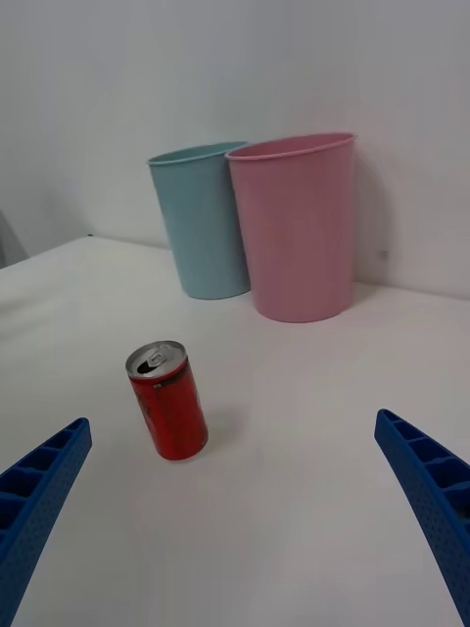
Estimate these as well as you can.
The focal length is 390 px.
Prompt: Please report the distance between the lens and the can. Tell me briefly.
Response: Estimated at 31.7 cm.

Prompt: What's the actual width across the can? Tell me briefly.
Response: It measures about 5.0 cm.

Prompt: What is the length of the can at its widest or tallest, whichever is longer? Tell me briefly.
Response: That's around 11.1 cm.

